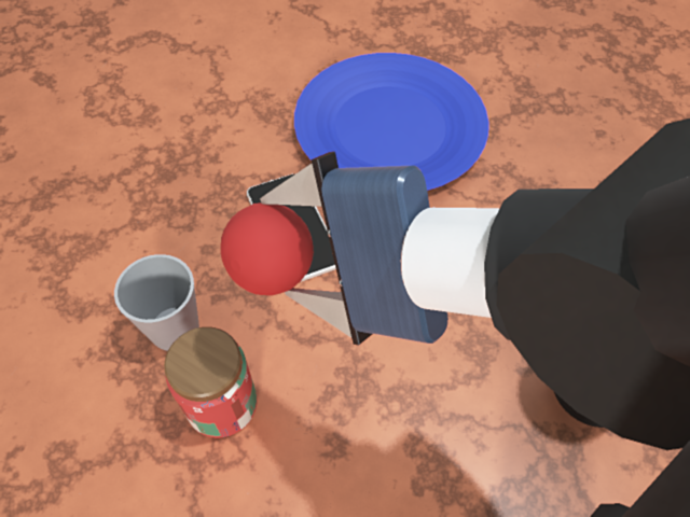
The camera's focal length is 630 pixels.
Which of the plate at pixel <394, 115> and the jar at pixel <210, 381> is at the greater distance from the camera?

plate

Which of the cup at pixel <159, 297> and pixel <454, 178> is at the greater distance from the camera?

pixel <454, 178>

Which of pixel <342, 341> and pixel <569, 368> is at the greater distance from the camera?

pixel <342, 341>

